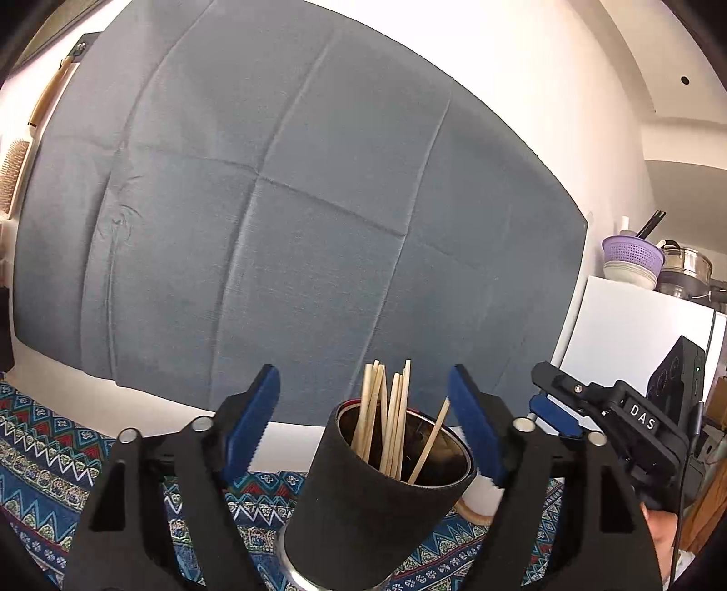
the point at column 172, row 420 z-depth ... 293 mm
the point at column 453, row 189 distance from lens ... 393 mm
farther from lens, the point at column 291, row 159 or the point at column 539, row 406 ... the point at column 291, row 159
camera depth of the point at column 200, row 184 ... 261 mm
